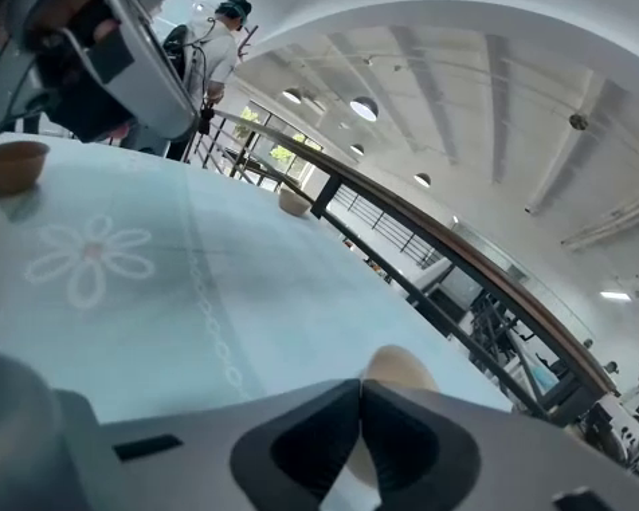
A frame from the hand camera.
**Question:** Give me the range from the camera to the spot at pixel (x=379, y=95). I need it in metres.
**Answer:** 4.426 metres

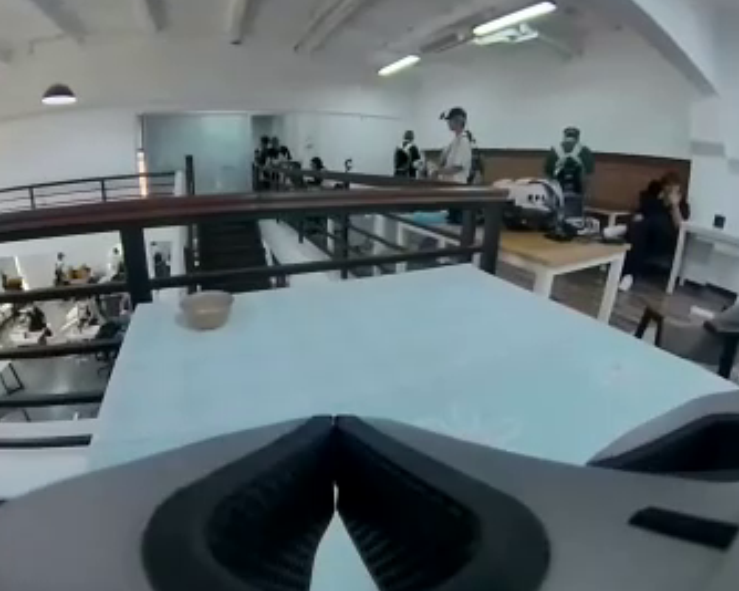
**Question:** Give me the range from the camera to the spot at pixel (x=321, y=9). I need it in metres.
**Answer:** 4.018 metres

